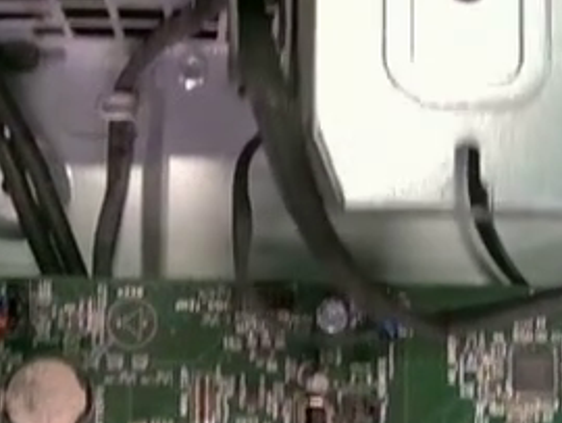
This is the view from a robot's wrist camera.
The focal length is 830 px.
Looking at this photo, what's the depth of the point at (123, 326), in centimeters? 20.5 centimeters
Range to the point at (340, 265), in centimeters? 15.2 centimeters
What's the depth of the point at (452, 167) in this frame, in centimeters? 13.3 centimeters
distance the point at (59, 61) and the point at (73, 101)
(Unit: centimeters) 1.2 centimeters
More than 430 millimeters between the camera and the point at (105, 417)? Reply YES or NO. NO
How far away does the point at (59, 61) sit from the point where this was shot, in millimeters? 228 millimeters
